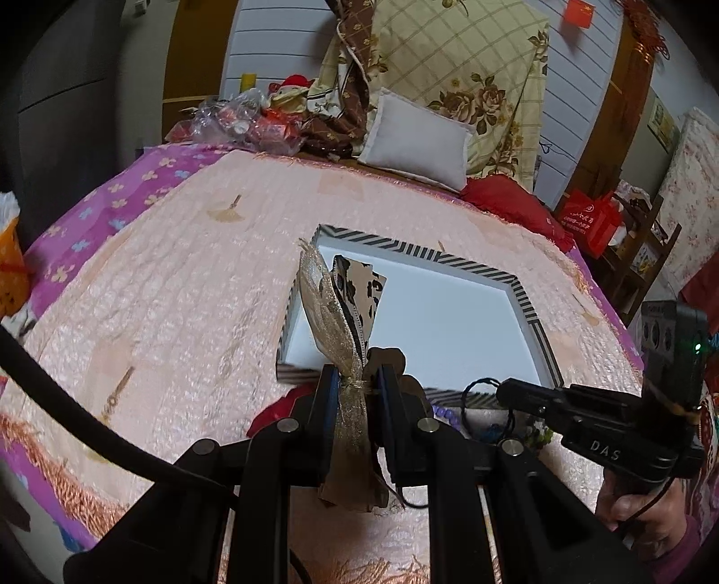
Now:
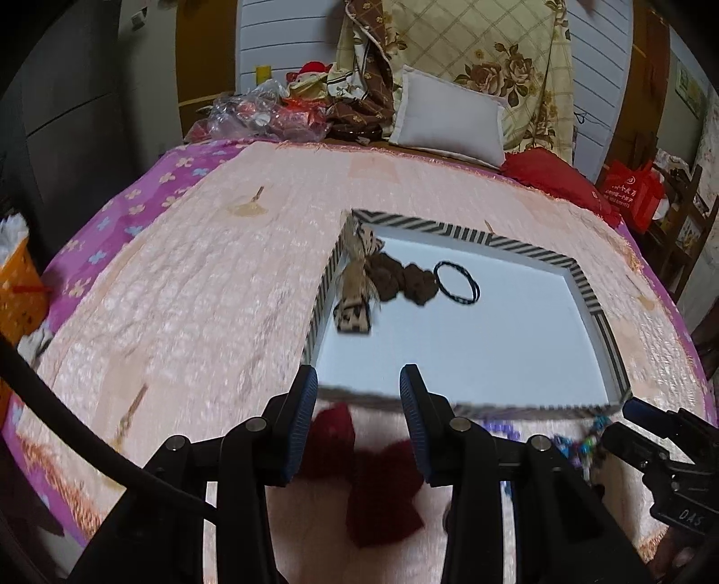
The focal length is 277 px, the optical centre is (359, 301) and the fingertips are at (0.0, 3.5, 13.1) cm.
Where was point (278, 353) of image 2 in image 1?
[254, 342]
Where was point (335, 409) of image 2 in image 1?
[303, 388]
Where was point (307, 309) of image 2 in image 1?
[280, 307]
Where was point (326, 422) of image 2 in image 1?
[296, 398]
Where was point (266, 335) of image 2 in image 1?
[244, 327]
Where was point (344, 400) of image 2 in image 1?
[314, 380]
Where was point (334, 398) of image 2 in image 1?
[304, 378]
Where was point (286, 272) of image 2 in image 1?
[260, 274]
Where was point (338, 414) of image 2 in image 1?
[307, 392]
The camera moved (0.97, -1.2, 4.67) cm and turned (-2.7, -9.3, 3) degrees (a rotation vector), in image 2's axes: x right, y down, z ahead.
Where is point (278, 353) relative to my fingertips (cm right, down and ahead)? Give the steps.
Match in image 1: (254, 342)
Lens distortion: too large to triangulate
Estimated depth ≈ 22.5 cm
Right of the camera ≈ -6.9 cm
Down from the camera ≈ 4.4 cm
Offset = (right, down, depth) − fingertips = (-6.9, 4.4, 22.5) − (0.0, 3.5, 13.1) = (-6.9, 0.9, 9.4) cm
Between the fingers? no
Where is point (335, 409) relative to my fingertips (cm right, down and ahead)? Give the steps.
Match in image 1: (303, 388)
Lens distortion: small
Without the rotation = (303, 388) rotated by (2.7, 9.3, -3) degrees = (353, 374)
Disparity in y = 374 − 409 = -35 px
Pixels from centre = 374 − 301 = 73 px
Depth = (focal length × move down − pixels from centre × move ahead) ÷ disparity = (277 × (-1.2) − 73 × 4.67) ÷ (-35) = (-332.4 − 340.91) ÷ (-35) = -673.31 ÷ (-35) = 19.2 cm
Right of the camera ≈ -1.8 cm
Down from the camera ≈ 8.0 cm
Offset = (right, down, depth) − fingertips = (-1.8, 8.0, 19.2) − (0.0, 3.5, 13.1) = (-1.8, 4.5, 6.1) cm
Between the fingers? no
